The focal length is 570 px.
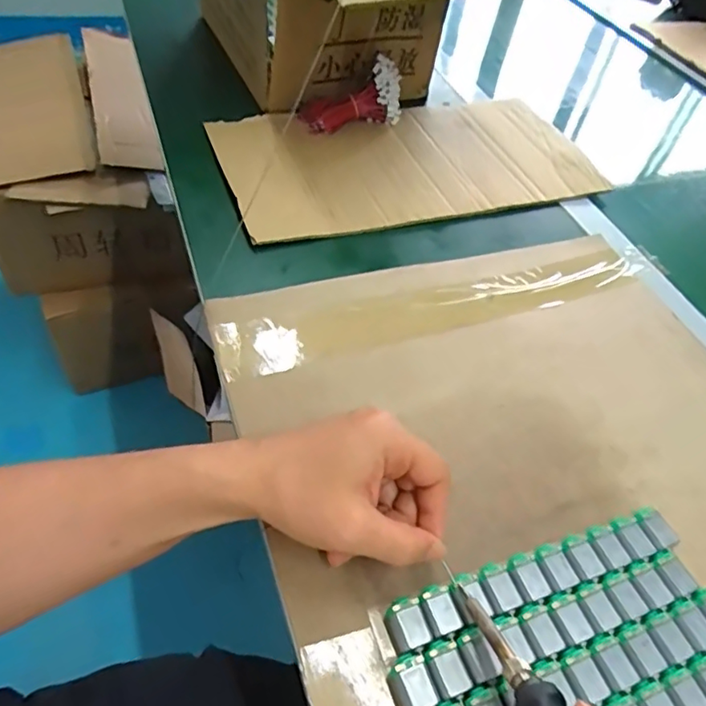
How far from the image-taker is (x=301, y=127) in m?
0.632

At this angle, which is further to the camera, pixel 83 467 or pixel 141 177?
pixel 141 177

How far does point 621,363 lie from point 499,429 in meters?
0.136

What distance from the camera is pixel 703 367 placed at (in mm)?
481

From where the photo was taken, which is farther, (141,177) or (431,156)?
(141,177)

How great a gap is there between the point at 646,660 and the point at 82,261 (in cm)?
111.4

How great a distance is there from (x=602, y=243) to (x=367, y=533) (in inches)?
16.49

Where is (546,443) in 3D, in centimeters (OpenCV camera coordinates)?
(14.1, 6.6, 41.3)

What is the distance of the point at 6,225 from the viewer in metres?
1.025

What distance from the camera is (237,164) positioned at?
22.52 inches

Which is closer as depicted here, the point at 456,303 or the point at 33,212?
the point at 456,303

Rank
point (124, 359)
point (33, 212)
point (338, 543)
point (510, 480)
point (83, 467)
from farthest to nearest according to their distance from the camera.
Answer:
point (124, 359) > point (33, 212) > point (510, 480) > point (83, 467) > point (338, 543)

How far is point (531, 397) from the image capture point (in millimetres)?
437

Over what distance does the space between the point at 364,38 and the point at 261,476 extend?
516mm

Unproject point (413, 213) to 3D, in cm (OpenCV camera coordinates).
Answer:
(6.0, -13.8, 55.9)

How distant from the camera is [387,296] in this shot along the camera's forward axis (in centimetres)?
49.1

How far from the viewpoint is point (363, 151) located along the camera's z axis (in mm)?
622

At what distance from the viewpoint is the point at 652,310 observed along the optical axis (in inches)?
20.35

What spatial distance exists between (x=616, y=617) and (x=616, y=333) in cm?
25.0

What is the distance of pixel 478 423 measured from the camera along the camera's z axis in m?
0.418

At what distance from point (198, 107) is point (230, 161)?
115 mm

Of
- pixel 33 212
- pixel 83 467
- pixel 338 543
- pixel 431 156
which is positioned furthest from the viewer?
pixel 33 212

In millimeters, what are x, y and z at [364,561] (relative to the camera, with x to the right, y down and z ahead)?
(7, 128, 348)
